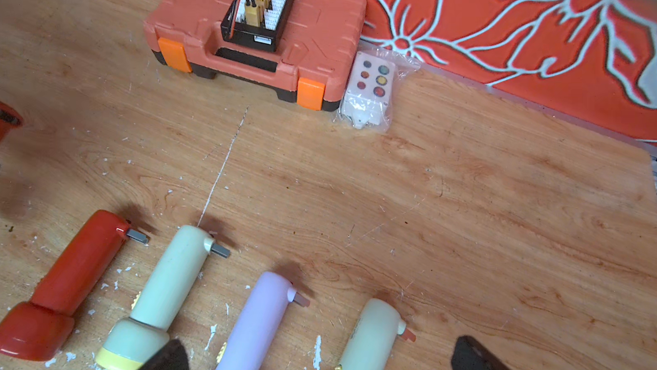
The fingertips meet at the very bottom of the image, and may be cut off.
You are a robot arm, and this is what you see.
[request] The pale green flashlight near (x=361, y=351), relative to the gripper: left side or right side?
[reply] Right
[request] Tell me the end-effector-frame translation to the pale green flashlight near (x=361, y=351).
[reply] 3.4 cm to the right, 13.7 cm down and 9.9 cm forward
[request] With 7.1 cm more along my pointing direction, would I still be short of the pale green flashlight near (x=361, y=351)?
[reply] Yes
